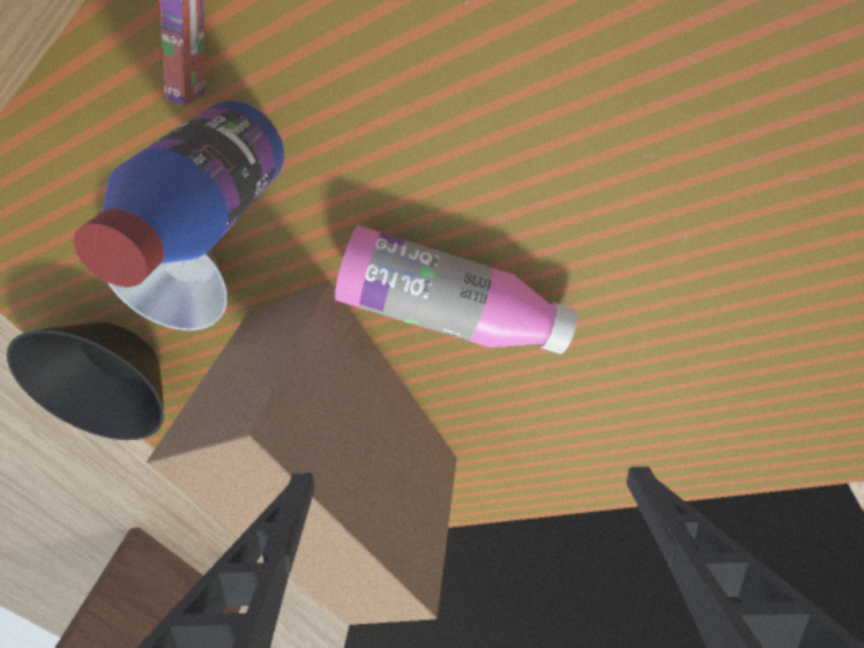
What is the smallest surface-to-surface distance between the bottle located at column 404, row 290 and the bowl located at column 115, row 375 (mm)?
About 176 millimeters.
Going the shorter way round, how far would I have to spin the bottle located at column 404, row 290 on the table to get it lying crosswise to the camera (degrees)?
About 15°.
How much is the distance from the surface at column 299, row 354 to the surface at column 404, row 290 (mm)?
About 74 millimeters.
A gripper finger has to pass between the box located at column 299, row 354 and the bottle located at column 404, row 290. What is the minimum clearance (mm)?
About 18 millimeters.
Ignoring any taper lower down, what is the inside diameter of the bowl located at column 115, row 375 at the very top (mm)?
About 118 millimeters.
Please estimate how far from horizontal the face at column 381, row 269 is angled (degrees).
About 42°.
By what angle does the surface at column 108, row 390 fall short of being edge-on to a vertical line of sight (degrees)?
About 34°.
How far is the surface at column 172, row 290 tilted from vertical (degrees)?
About 36°.
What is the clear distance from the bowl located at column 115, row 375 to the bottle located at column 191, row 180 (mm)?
About 156 millimeters.
